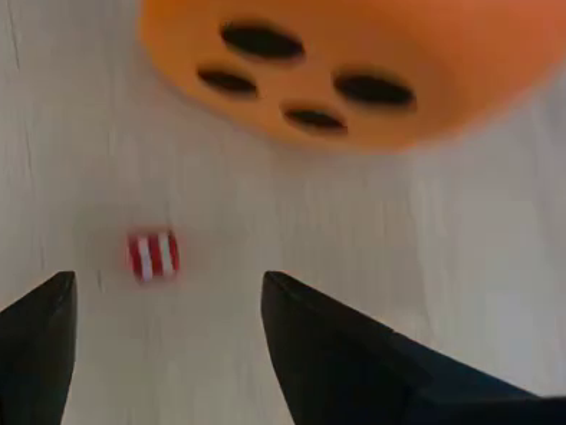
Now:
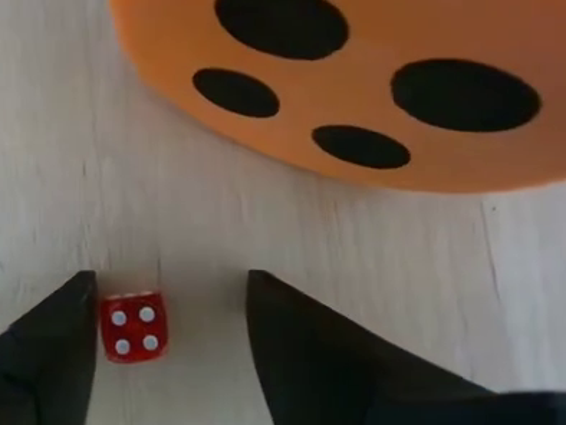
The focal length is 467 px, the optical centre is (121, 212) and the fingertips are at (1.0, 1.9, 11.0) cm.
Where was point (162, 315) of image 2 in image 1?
[175, 246]
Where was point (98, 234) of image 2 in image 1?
[120, 191]
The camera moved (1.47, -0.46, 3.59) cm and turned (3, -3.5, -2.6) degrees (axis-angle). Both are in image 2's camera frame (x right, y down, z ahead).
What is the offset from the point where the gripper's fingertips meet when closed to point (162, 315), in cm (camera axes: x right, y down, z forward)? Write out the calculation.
Same point in image 1: (175, 246)
Lens distortion: small
Without the rotation = (175, 246) rotated by (-3, 3.5, 2.6) degrees = (202, 274)
Shift in y = 274 - 315 = -41 px
Pixels from centre = 274 - 212 = 62 px
Depth = (focal length * move down - pixels from centre * move ahead) / shift = (467 * (-0.46) - 62 * 3.59) / (-41) = (-214.82 - 222.58) / (-41) = -437.4 / (-41) = 10.7 cm
Right of the camera = (x - centre x) * depth / focal length = (162 - 121) * 10.7 / 467 = 0.9 cm
Down from the camera = (y - centre y) * depth / focal length = (315 - 212) * 10.7 / 467 = 2.4 cm
Offset = (right, down, depth) - fingertips = (0.9, 2.4, 10.7) - (1.0, 1.9, 11.0) = (-0.1, 0.5, -0.3) cm
Between the fingers? yes
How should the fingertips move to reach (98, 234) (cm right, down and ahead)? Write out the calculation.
Same point in image 1: (120, 191)
Lens distortion: small
Without the rotation = (120, 191) rotated by (-3, 3.5, 2.6) degrees = (149, 216)
Shift in x = 149 - 98 = 51 px
Pixels from centre = 149 - 121 = 28 px
Depth = (focal length * move right - pixels from centre * move ahead) / shift = (467 * 1.47 - 28 * 3.59) / 51 = (686.49 - 100.52) / 51 = 585.97 / 51 = 11.5 cm
Right of the camera = (x - centre x) * depth / focal length = (98 - 121) * 11.5 / 467 = -0.6 cm
Down from the camera = (y - centre y) * depth / focal length = (234 - 212) * 11.5 / 467 = 0.5 cm
Offset = (right, down, depth) - fingertips = (-0.6, 0.5, 11.5) - (1.0, 1.9, 11.0) = (-1.6, -1.4, 0.5) cm
Between the fingers? maybe
